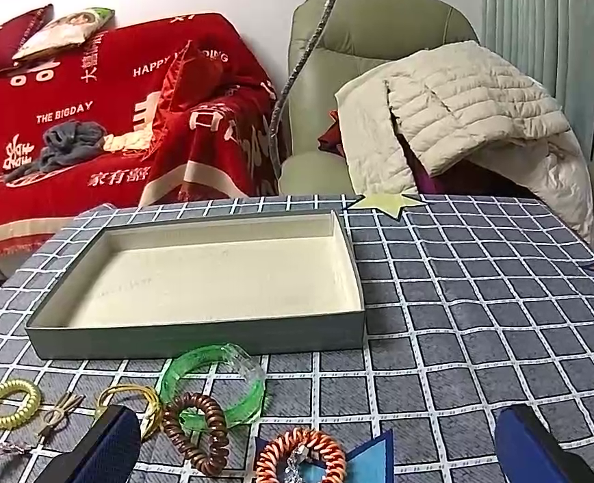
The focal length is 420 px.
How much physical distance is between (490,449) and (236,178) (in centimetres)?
97.2

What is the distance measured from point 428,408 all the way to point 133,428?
21.9cm

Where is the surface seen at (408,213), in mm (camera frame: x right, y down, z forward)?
(151, -40, 562)

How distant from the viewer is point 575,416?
231 mm

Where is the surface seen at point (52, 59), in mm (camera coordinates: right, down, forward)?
(-1136, -881, 1593)

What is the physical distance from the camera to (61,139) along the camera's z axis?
54.29 inches

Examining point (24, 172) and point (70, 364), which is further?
point (24, 172)

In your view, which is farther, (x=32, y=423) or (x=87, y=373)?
(x=87, y=373)

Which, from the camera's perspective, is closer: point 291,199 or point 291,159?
point 291,199

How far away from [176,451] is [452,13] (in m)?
1.685

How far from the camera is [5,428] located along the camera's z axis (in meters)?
0.245

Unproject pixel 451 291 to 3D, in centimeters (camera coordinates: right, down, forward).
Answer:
(14.9, 4.7, 38.5)

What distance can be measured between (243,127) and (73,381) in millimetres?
1007

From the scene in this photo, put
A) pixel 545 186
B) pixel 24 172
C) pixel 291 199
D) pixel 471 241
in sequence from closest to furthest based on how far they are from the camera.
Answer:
pixel 471 241 → pixel 291 199 → pixel 545 186 → pixel 24 172

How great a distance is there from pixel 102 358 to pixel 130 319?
54mm

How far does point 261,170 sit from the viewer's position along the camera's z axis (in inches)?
49.08

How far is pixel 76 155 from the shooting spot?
4.508ft

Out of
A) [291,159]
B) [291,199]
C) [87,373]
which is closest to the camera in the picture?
[87,373]

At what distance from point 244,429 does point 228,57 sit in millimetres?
1662

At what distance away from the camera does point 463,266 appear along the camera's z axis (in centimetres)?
43.1

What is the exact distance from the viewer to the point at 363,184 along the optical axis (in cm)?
82.8

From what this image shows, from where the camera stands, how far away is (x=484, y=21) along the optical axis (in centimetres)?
165.3

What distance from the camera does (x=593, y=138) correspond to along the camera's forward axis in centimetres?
115.4
